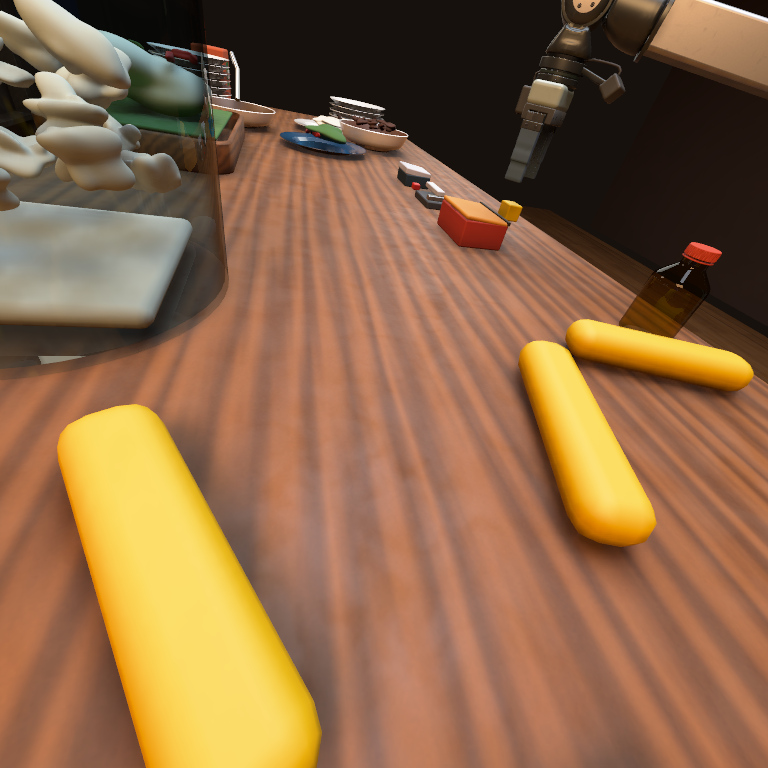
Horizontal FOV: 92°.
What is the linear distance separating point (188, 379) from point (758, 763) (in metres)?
0.414

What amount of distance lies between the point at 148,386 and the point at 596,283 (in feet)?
2.373

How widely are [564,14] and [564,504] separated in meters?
0.673

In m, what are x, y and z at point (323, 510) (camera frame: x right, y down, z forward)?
(-0.039, 0.082, 0.239)

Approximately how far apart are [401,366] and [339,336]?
3.01 inches

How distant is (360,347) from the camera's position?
1.268ft

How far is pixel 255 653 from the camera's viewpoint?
145 mm

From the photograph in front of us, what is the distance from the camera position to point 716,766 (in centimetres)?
17.6

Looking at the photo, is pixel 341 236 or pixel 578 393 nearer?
pixel 578 393

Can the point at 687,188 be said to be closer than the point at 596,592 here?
No

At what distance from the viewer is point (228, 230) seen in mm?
558

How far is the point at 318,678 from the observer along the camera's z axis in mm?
174

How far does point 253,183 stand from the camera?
2.525 ft

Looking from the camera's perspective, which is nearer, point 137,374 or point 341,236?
point 137,374

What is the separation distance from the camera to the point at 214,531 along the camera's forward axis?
0.183 metres

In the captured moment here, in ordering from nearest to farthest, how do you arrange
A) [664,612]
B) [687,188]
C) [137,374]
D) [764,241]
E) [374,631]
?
[374,631]
[664,612]
[137,374]
[764,241]
[687,188]

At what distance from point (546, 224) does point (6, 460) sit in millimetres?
4947

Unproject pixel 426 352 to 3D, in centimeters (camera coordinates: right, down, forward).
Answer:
(4.6, -3.4, 40.2)

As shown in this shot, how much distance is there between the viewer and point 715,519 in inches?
11.58

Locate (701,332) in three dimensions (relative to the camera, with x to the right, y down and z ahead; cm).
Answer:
(224.8, -36.5, 260.4)

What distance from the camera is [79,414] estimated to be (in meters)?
0.261

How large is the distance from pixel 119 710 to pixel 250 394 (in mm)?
199

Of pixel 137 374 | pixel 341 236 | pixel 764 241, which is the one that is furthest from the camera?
pixel 764 241
